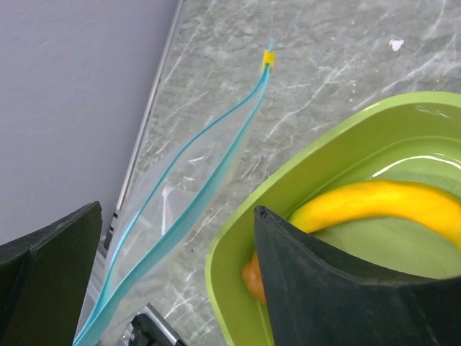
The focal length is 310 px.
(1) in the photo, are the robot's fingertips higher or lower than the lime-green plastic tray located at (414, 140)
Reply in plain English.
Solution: In the photo, the robot's fingertips appear lower than the lime-green plastic tray located at (414, 140).
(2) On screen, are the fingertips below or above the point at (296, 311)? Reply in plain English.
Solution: In the photo, the fingertips are above the point at (296, 311).
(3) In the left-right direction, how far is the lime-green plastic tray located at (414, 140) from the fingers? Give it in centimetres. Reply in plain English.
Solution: I need to move sideways to line up with the lime-green plastic tray located at (414, 140), and the move is 20.0 cm to the right.
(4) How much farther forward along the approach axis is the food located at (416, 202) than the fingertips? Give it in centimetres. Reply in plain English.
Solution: The approach-axis offset between the TCP and the food located at (416, 202) is 5.9 cm.
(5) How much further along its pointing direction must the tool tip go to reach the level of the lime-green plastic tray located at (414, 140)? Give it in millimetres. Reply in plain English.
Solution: Counting only the direction the gripper points, the lime-green plastic tray located at (414, 140) is ahead of the jaw tips by 111 mm.
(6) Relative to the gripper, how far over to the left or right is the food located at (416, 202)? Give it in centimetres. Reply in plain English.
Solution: To be in line with the food located at (416, 202), the fingertips should slide 18.8 cm to the right.
